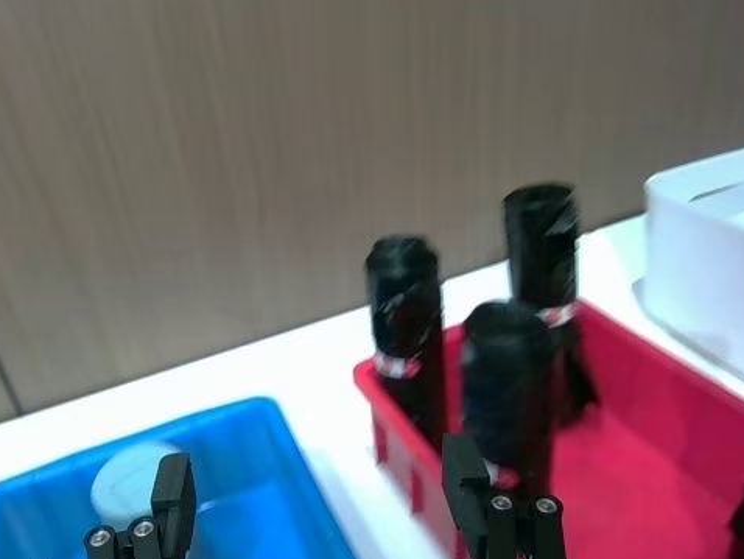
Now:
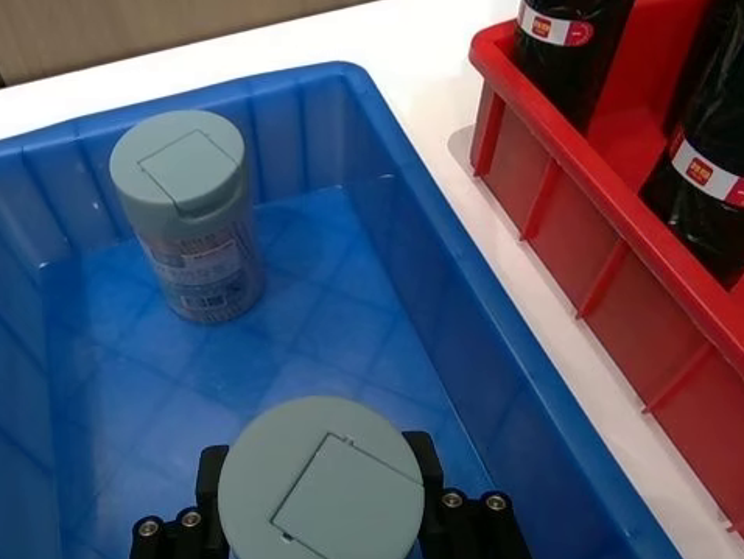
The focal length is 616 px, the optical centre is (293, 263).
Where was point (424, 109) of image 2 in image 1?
[341, 411]
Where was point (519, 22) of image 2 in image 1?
[375, 361]
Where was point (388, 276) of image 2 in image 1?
[307, 555]
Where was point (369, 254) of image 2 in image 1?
[294, 537]
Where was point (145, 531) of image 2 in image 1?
on the gripper
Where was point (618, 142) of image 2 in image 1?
hidden
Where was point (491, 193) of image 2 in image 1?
[391, 477]
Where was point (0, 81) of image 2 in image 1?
[19, 410]
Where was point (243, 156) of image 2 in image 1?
hidden
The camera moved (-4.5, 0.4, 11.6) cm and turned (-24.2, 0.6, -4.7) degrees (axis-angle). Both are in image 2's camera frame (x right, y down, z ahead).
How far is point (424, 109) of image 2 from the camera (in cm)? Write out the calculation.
Match in image 1: (341, 411)
Lens distortion: small
Corrected for the turn = (341, 411) rotated by (24.2, -0.6, 4.7) degrees = (333, 150)
Shift in x = 333 - 424 = -91 px
Pixels from centre = 333 - 293 = 40 px
Depth = (focal length * move right - pixels from centre * move ahead) / shift = (616 * (-4.5) - 40 * 11.6) / (-91) = (-2772 - 464) / (-91) = -3236 / (-91) = 35.6 cm
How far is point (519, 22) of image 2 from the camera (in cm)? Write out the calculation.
Match in image 1: (375, 361)
Lens distortion: small
Corrected for the turn = (375, 361) rotated by (24.2, -0.6, 4.7) degrees = (372, 103)
Shift in x = 372 - 519 = -147 px
Pixels from centre = 372 - 293 = 79 px
Depth = (focal length * move right - pixels from centre * move ahead) / shift = (616 * (-4.5) - 79 * 11.6) / (-147) = (-2772 - 916.4) / (-147) = -3688.4 / (-147) = 25.1 cm
